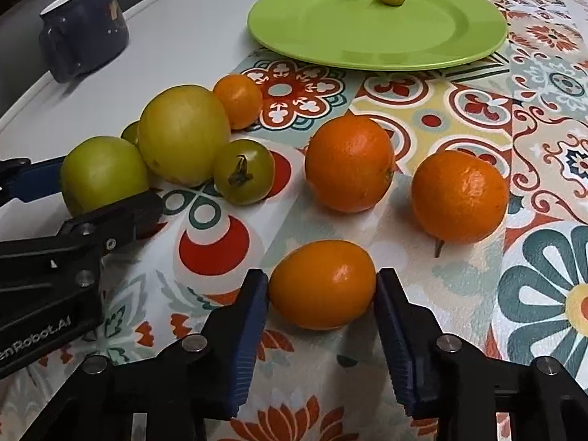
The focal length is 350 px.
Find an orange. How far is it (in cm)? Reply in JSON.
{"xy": [323, 286], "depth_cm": 10.6}
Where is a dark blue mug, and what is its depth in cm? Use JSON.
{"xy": [84, 33], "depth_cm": 25.6}
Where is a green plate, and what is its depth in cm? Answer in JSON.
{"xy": [444, 26], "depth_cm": 25.9}
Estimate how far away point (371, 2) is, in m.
0.299
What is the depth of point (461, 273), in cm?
13.2
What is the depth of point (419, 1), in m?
0.294
